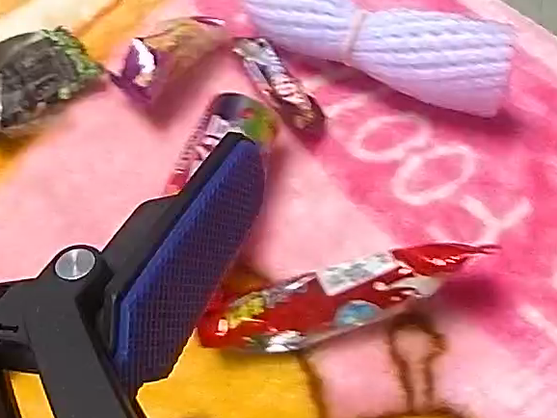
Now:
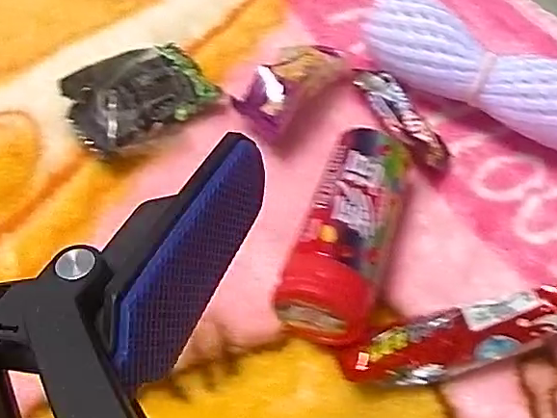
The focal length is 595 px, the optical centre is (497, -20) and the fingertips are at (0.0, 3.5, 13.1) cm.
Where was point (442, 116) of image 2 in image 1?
[322, 78]
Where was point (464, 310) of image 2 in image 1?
[319, 274]
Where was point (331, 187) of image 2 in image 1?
[190, 152]
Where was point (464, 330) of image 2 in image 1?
[321, 295]
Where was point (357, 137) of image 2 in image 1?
[222, 102]
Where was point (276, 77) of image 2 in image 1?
[147, 48]
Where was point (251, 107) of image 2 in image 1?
[126, 80]
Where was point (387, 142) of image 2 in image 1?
[252, 105]
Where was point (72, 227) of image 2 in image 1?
out of view
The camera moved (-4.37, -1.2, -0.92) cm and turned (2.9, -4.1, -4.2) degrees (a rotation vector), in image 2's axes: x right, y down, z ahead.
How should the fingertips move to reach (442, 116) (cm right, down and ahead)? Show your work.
Match in image 1: (322, 78)
Lens distortion: too large to triangulate
Depth by eye ~ 30.7 cm
Right of the camera ~ -2.9 cm
Down from the camera ~ 7.2 cm
From the fingertips = (right, down, depth) - fingertips = (-2.9, 7.2, 30.7) - (0.0, 3.5, 13.1) = (-2.9, 3.7, 17.6) cm
Is that point where the fingertips would close? no
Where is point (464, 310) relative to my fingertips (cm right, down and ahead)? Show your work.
Match in image 1: (319, 274)
Lens distortion: too large to triangulate
Depth by eye ~ 18.3 cm
Right of the camera ~ -1.1 cm
Down from the camera ~ 11.5 cm
From the fingertips = (right, down, depth) - fingertips = (-1.1, 11.5, 18.3) - (0.0, 3.5, 13.1) = (-1.1, 8.0, 5.2) cm
Is that point where the fingertips would close? no
